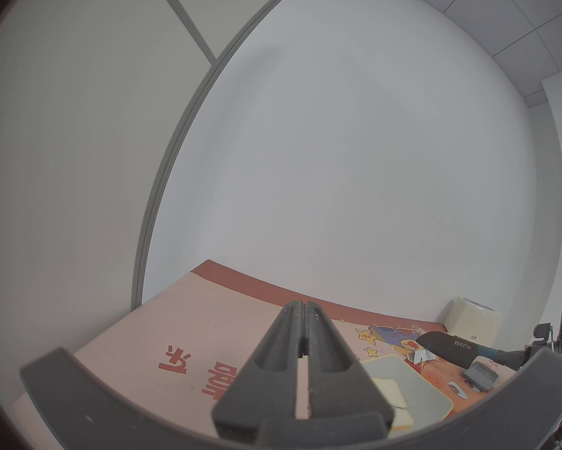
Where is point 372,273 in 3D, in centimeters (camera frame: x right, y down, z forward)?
(31.2, 17.3, 55.6)

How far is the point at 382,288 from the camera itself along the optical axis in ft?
1.837

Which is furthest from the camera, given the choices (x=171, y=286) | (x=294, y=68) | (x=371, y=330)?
(x=294, y=68)

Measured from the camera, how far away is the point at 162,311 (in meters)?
0.271

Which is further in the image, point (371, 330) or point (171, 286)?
point (371, 330)

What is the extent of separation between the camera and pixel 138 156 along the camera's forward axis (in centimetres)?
16.9

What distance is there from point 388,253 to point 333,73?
0.697m

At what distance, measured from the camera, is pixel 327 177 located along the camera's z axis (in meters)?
0.536

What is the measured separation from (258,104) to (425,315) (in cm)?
106.7

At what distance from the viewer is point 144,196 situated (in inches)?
8.14

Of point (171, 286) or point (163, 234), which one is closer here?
point (171, 286)

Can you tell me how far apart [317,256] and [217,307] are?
0.332m

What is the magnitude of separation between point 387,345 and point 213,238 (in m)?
0.599

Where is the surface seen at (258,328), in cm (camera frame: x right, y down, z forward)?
(-5.0, 21.2, 33.7)

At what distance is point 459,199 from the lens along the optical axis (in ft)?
1.737

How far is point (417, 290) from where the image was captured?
0.560m

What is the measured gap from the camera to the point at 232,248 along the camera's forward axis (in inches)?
21.89

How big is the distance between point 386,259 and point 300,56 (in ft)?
2.722

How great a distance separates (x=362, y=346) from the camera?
1.164 ft

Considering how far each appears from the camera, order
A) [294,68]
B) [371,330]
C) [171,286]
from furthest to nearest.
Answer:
[294,68], [371,330], [171,286]

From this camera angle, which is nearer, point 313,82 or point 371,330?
point 371,330

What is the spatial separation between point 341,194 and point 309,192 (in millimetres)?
106

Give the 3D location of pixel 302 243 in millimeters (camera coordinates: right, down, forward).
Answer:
(66, 59, 552)
